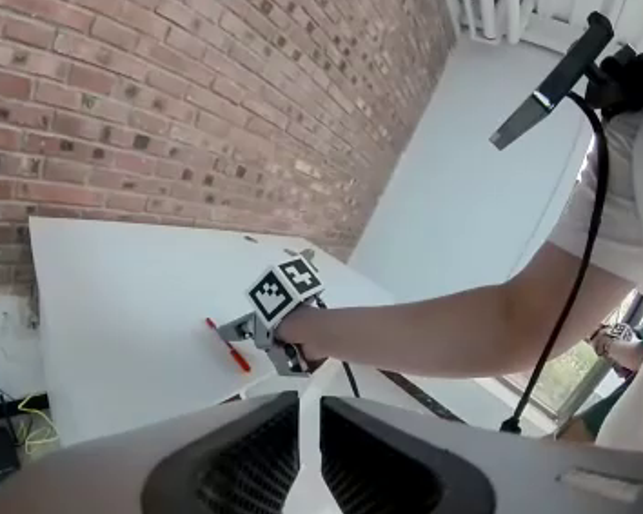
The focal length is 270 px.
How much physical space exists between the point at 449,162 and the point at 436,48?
0.81 m

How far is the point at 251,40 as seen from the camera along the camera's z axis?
721mm

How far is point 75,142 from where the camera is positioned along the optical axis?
505mm

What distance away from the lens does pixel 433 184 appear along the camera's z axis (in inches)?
74.83

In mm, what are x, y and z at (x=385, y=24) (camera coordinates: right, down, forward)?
(328, -1140, 1114)

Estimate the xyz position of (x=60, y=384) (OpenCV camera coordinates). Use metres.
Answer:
(-0.321, 0.157, 0.240)

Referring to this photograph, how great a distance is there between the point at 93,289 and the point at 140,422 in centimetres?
28.3

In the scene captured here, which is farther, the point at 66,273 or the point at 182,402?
the point at 66,273

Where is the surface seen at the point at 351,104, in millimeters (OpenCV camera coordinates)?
(151, -743, 1247)

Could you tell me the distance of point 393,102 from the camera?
151.8 centimetres

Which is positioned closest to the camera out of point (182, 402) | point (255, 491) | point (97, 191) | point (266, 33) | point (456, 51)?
point (255, 491)

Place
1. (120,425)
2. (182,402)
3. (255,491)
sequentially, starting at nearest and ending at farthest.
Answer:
(255,491) < (120,425) < (182,402)

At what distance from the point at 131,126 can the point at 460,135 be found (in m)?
1.99

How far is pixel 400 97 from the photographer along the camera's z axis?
154.7 centimetres

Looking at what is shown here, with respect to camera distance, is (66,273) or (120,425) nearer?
(120,425)

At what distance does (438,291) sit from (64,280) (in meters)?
2.02

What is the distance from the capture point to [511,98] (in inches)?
63.25

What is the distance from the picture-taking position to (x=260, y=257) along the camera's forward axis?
0.96m

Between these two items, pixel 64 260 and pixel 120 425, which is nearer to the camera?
pixel 120 425

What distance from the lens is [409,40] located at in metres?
1.32

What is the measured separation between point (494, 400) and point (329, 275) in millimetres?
1646

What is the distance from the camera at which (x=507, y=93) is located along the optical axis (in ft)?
5.30

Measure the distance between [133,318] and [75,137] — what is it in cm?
49.3
